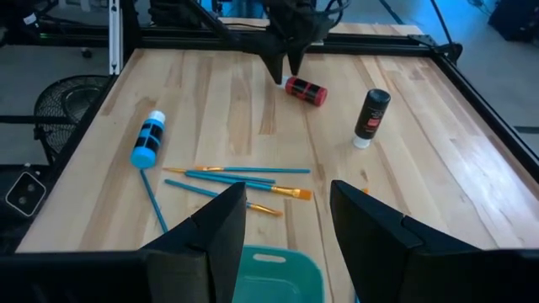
Would the centre of the photo get closer to the white cap seen at column 362, row 142 if the white cap seen at column 362, row 142 were nudged slightly rightward? Return JSON.
Answer:
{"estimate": "no"}
If the photo were flipped vertically, which side would the white cap seen at column 362, row 142 be on, left or right? Return JSON.
Answer:
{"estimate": "right"}
